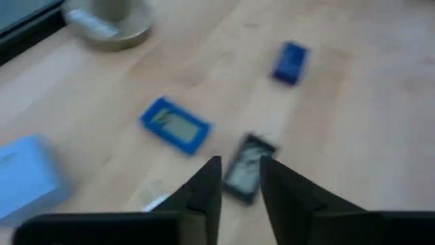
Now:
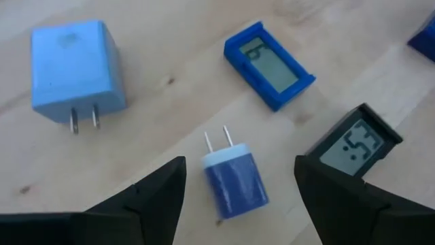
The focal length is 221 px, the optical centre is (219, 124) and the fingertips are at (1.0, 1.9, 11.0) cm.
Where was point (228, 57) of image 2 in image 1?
[146, 127]
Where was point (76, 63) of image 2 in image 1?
[19, 177]
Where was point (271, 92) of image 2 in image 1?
[183, 144]
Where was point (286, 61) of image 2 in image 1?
[188, 118]
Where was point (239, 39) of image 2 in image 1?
[149, 113]
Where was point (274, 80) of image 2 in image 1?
[183, 134]
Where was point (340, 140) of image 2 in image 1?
[237, 163]
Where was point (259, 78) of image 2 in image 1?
[171, 137]
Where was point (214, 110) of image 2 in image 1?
[146, 170]
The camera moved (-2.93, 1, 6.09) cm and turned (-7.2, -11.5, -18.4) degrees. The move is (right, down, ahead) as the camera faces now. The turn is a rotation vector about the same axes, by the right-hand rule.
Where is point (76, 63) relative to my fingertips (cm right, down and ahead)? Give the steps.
In image 1: (19, 177)
Lens distortion: small
Without the rotation = (19, 177) rotated by (7.2, 11.5, 18.4) degrees = (87, 94)
Disparity in y = 94 − 63 = 31 px
Pixels from centre = 94 − 124 = -30 px
Depth = (focal length × move down − pixels from centre × move ahead) / disparity = (221 × 1 − (-30) × 6.09) / 31 = (221 − (-182.7)) / 31 = 403.7 / 31 = 13.0 cm
Right of the camera = (x − centre x) × depth / focal length = (76 − 219) × 13.0 / 221 = -8.4 cm
Down from the camera = (y − centre y) × depth / focal length = (63 − 124) × 13.0 / 221 = -3.6 cm
From the fingertips = (right, down, depth) − fingertips = (-8.4, -3.6, 13.0) − (1.0, 1.9, 11.0) = (-9.4, -5.5, 2.0) cm
Between the fingers? no
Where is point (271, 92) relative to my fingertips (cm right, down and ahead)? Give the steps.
In image 1: (183, 144)
Lens distortion: small
Without the rotation = (183, 144) rotated by (7.2, 11.5, 18.4) degrees = (227, 111)
Disparity in x = 227 − 271 = -44 px
Pixels from centre = 227 − 219 = 8 px
Depth = (focal length × move right − pixels from centre × move ahead) / disparity = (221 × (-2.93) − 8 × 6.09) / (-44) = (-647.53 − 48.72) / (-44) = -696.25 / (-44) = 15.8 cm
Right of the camera = (x − centre x) × depth / focal length = (271 − 219) × 15.8 / 221 = 3.7 cm
Down from the camera = (y − centre y) × depth / focal length = (92 − 124) × 15.8 / 221 = -2.3 cm
From the fingertips = (right, down, depth) − fingertips = (3.7, -2.3, 15.8) − (1.0, 1.9, 11.0) = (2.7, -4.2, 4.8) cm
Between the fingers? no
